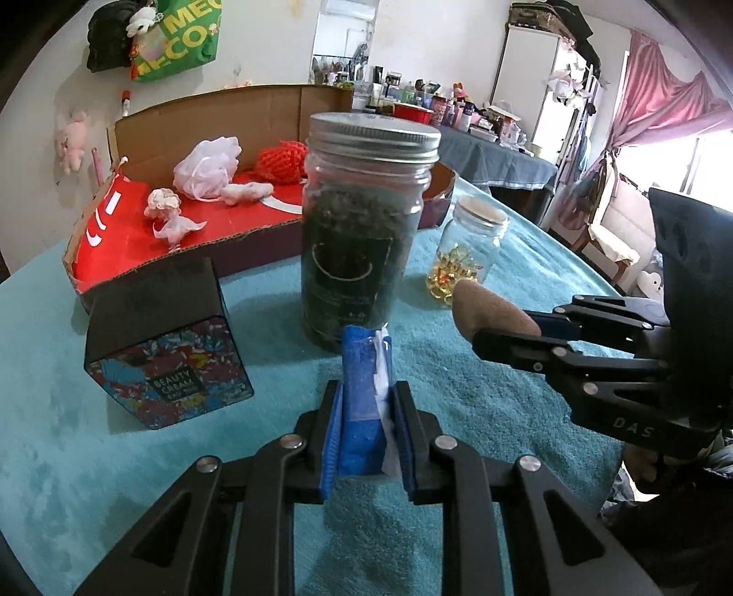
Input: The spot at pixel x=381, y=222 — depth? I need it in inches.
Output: About 4.3 inches
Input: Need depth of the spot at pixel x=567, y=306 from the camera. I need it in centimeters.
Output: About 14.1 centimeters
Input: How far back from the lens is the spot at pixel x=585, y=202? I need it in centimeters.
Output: About 152.4 centimeters
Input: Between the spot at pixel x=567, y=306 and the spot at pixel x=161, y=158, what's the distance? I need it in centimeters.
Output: About 47.8 centimeters
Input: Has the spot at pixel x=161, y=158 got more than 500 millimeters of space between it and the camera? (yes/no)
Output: No
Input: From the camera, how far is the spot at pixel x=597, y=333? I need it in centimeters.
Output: About 12.6 centimeters
